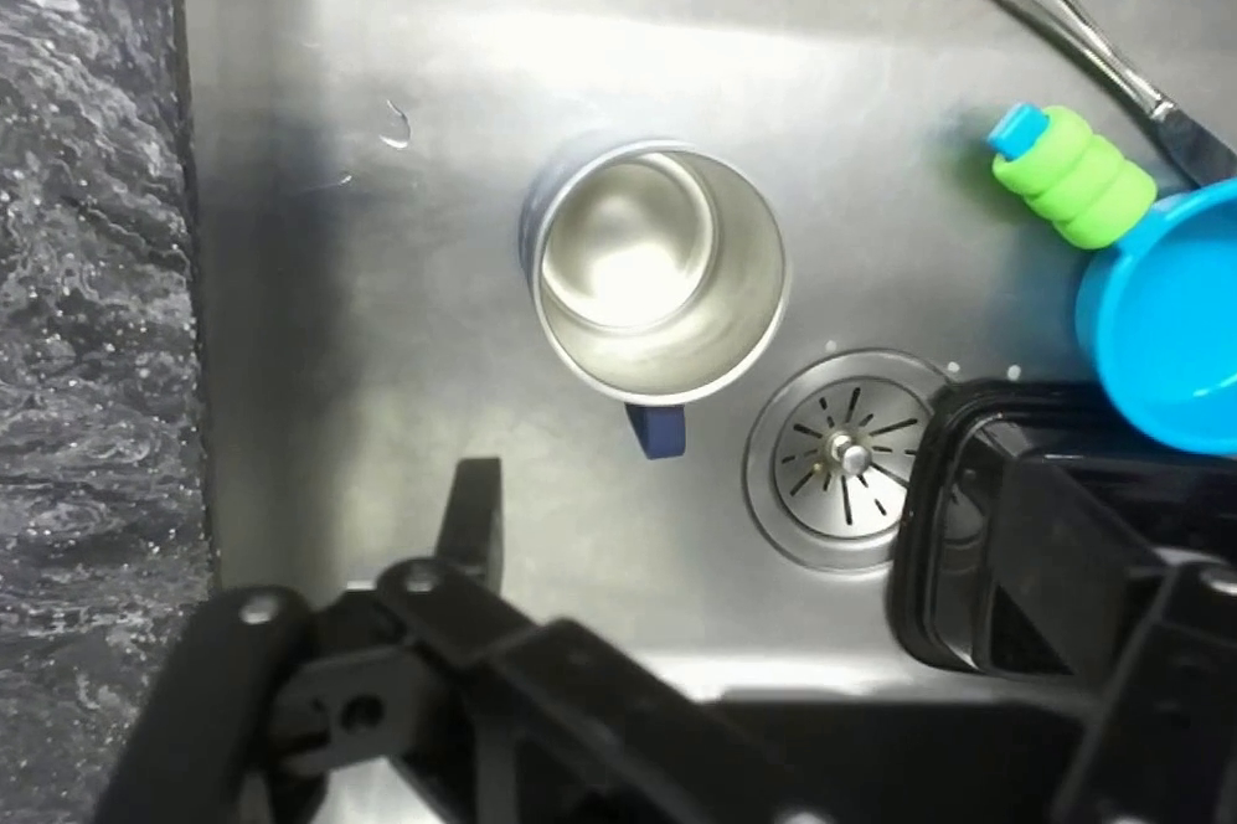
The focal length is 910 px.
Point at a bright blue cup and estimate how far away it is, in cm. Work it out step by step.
Location: (1227, 300)
Edges: (1227, 180), (1227, 453)
Span in pixels = 453 - 180 = 273 px
Real span ≈ 11.6 cm
Distance from the camera = focal length × real span / span in pixels = 910 × 11.6 / 273 = 38.7 cm
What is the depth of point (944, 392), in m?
0.426
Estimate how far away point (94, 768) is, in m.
0.290
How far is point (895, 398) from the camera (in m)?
0.424
